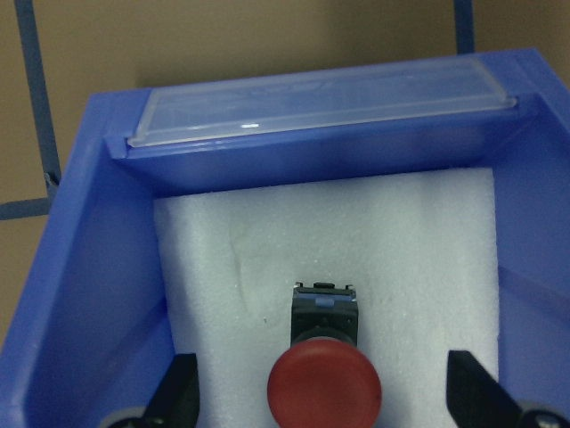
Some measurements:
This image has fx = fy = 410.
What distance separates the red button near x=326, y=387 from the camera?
0.137 meters
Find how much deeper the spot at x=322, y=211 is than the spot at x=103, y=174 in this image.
0.046 meters
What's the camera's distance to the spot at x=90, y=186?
0.152 meters
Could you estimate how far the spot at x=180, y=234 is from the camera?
0.208 meters
